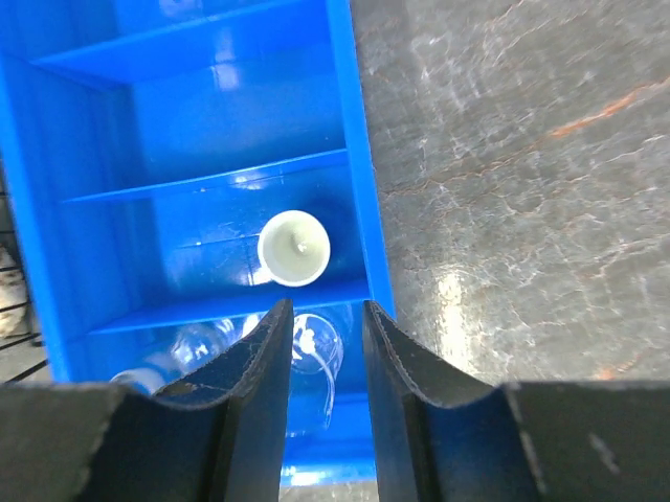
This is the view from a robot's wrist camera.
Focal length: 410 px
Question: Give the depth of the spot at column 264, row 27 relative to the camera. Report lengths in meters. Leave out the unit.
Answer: 0.239

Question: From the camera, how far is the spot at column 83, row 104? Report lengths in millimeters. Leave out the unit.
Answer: 272

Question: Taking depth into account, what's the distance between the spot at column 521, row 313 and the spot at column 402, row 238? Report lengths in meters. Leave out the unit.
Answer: 0.095

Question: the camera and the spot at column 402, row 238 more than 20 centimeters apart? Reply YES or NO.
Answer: YES

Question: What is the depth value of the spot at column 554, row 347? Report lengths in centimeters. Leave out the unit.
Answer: 27.7

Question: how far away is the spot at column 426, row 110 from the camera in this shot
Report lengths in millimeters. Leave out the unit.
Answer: 271

